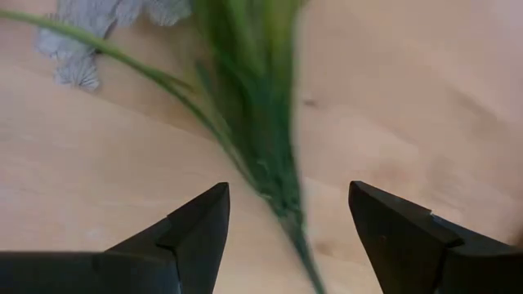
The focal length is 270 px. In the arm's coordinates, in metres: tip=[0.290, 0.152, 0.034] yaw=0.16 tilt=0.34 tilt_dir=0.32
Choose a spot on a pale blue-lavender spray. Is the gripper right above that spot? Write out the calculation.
Pale blue-lavender spray: pixel (78, 69)
Where the gripper would land: (259, 165)
Gap right in the picture ≈ -0.078 m
Gap up in the picture ≈ 0.051 m
Picture right, in the arm's axes = (cos(yaw), sin(yaw)) = (cos(0.16), sin(0.16)) = (0.987, 0.159)
Picture up, in the arm's axes = (-sin(yaw), cos(yaw)) = (-0.159, 0.987)
Move = gap right × picture right + gap up × picture up = -0.078 × (0.987, 0.159) + 0.051 × (-0.159, 0.987) = (-0.085, 0.038) m
Goal = tip + move = (0.290, 0.152) + (-0.085, 0.038) = (0.205, 0.190) m
Length of the move = √((-0.085)² + 0.038²) = 0.093 m
Lined up (within 0.02 m)? 0.093 ≥ 0.02, so no
